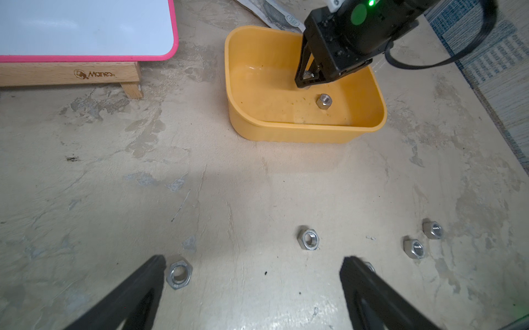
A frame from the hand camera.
[request] Measured only along the gripper's pointing direction, how far away from the fingertips is the nut seen at (414,249)?
[reply] 0.127 m.
[request] To aim the TCP right at the shallow yellow-orange plastic storage box seen at (274,110), is that up or down in the image?
[reply] Up.
[request] How deep is the shallow yellow-orange plastic storage box seen at (274,110) relative to the fingertips, in the gripper's pointing direction?
[reply] 0.244 m.
[request] gripper to the shallow yellow-orange plastic storage box seen at (274,110): go left or go right?
[reply] Right.
[request] how far left or right do the fingers have to go to be in line with the nut seen at (414,249)
[reply] Right: 0.234 m.
